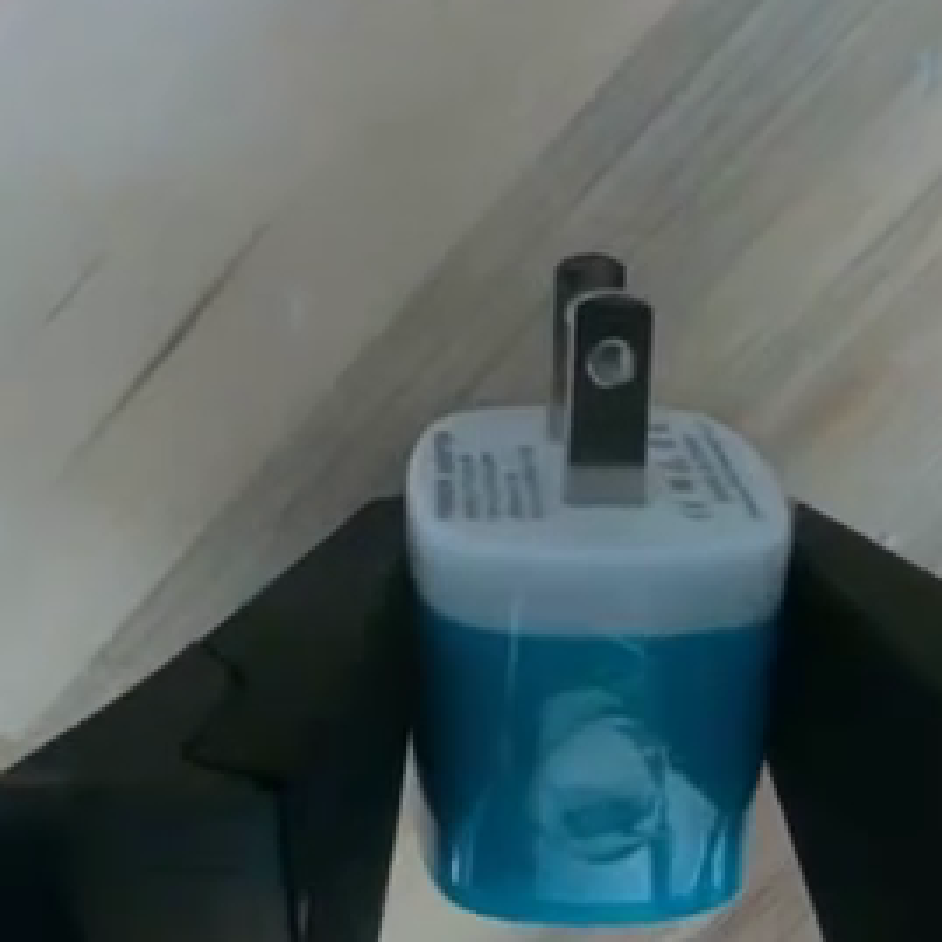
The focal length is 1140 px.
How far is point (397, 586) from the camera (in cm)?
8.6
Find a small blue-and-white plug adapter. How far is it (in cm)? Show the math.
Position in the image: (597, 509)
Opposite edges: (418, 590), (782, 590)
Apparent size = 782 - 418 = 364 px
Physical size ~ 2.7 cm
Depth = focal length * physical size / apparent size = 1140 * 2.7 / 364 = 8.5 cm
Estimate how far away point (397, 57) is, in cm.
9.9
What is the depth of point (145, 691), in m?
0.067
